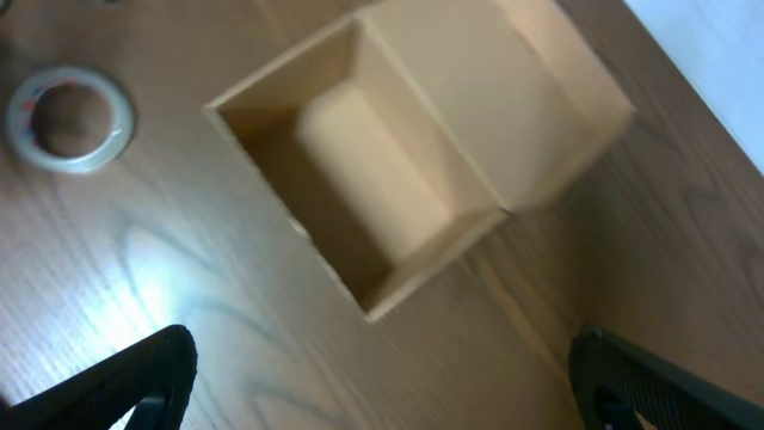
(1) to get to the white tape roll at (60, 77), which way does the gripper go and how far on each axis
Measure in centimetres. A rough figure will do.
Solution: Left by 30 centimeters, up by 4 centimeters and forward by 31 centimeters.
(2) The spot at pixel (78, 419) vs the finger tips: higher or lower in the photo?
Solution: Lower.
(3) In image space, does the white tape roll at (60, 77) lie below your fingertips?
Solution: No.
